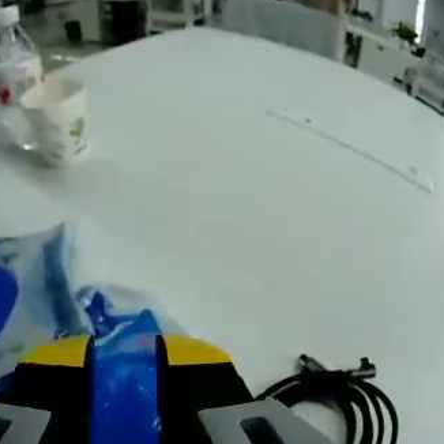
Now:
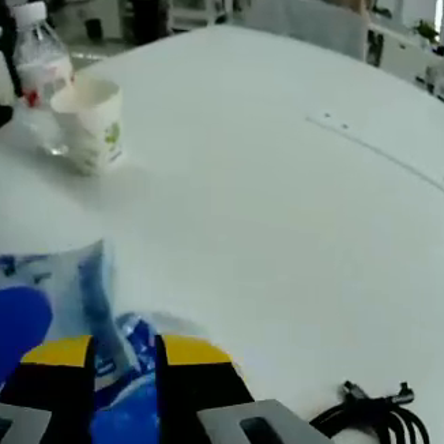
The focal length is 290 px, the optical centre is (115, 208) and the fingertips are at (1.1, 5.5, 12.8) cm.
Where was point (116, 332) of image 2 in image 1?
[73, 302]
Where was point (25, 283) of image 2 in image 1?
out of view
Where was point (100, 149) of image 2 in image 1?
[65, 142]
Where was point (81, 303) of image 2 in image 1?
[44, 279]
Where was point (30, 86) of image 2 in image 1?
[3, 85]
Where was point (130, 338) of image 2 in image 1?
[87, 309]
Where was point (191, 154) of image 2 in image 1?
[153, 147]
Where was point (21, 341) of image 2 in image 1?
out of view
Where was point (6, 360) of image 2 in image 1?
out of view
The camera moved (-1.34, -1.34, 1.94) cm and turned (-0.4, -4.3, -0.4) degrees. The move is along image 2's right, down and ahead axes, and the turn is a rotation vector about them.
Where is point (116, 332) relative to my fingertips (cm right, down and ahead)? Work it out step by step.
Match in image 1: (73, 302)
Lens distortion: too large to triangulate
Depth by eye ~ 14.2 cm
Right of the camera ~ 0.1 cm
Down from the camera ~ 6.5 cm
From the fingertips = (right, down, depth) - fingertips = (0.1, 6.5, 14.2) - (1.1, 5.5, 12.8) = (-1.0, 1.0, 1.4) cm
Would closing now pinch that exact spot? maybe
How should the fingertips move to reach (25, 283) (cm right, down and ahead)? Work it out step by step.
Match in image 1: out of view, so can't triangulate
Depth by eye ~ 20.0 cm
Right of the camera ~ -6.6 cm
Down from the camera ~ 5.5 cm
From the fingertips = (right, down, depth) - fingertips = (-6.6, 5.5, 20.0) - (1.1, 5.5, 12.8) = (-7.7, 0.0, 7.2) cm
Would closing now pinch that exact spot? no
